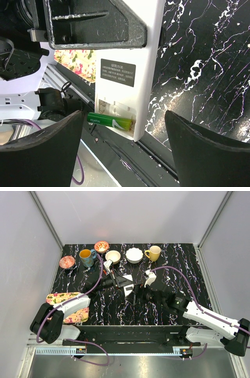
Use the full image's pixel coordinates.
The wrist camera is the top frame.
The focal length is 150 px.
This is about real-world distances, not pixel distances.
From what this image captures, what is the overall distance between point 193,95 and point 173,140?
228mm

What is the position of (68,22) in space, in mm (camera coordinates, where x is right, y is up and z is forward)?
(-49, 61, 128)

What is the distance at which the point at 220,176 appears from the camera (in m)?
0.066

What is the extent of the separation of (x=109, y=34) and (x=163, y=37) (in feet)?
0.131

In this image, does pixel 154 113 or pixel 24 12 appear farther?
pixel 154 113

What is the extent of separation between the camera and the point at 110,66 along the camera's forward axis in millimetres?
126

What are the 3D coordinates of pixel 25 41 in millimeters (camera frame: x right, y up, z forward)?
(-138, 73, 208)

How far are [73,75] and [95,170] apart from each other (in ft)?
1.121

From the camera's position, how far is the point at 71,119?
4.63 inches

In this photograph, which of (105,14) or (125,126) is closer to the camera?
(105,14)

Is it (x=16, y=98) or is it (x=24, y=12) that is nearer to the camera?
(x=24, y=12)

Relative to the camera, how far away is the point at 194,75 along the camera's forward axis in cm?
32.5

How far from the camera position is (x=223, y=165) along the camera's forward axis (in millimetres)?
62

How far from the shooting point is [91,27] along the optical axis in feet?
0.383

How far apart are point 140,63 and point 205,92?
25.3 cm

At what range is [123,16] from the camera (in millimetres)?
98

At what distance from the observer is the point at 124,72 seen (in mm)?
118

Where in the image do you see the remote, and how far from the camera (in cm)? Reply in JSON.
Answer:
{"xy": [126, 70], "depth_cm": 11.6}
